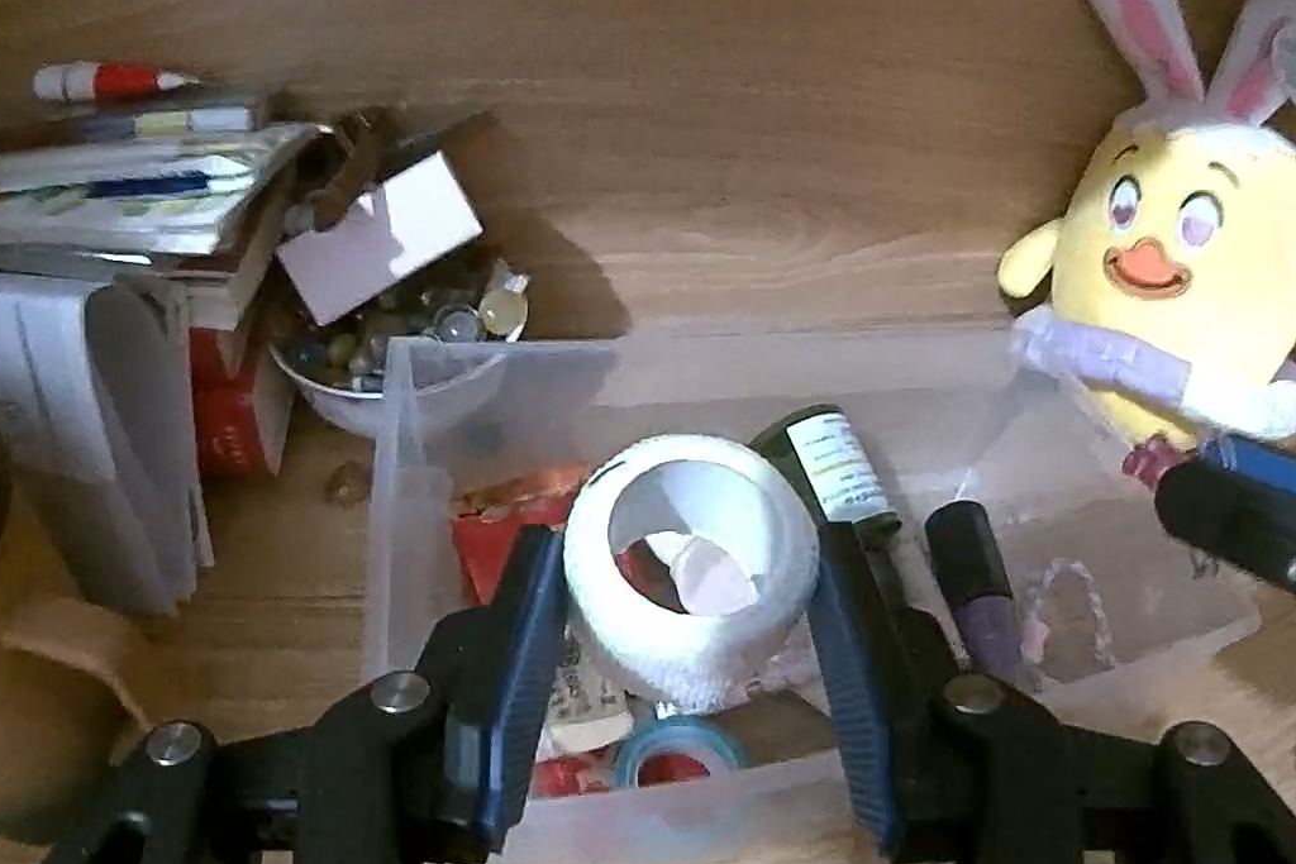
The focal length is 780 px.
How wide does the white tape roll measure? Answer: About 1.5 inches, judging by the image.
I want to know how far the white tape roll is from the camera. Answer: It's roughly 4.8 inches from the lens.
